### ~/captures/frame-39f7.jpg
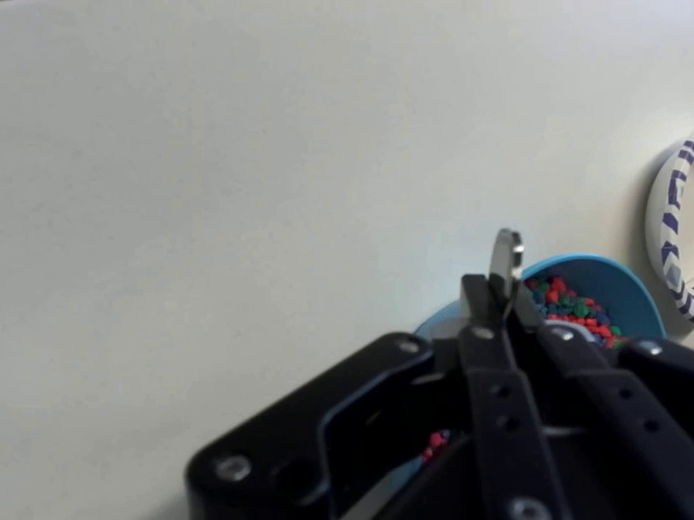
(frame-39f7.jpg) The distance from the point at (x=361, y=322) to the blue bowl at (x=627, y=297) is 13.2cm.
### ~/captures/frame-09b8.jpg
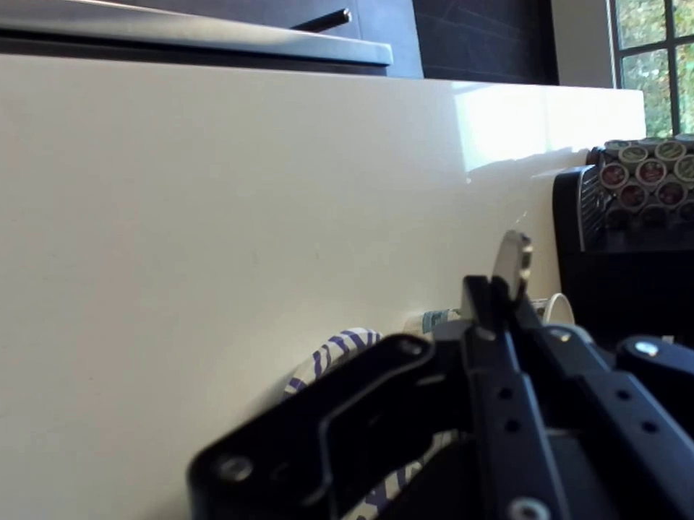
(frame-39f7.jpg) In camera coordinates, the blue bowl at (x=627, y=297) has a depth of 25.1cm.
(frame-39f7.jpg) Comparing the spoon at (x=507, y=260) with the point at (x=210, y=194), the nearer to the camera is the spoon at (x=507, y=260).
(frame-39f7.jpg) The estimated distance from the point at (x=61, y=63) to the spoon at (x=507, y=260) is 15.5cm.
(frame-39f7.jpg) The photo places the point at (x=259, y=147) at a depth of 21.7cm.
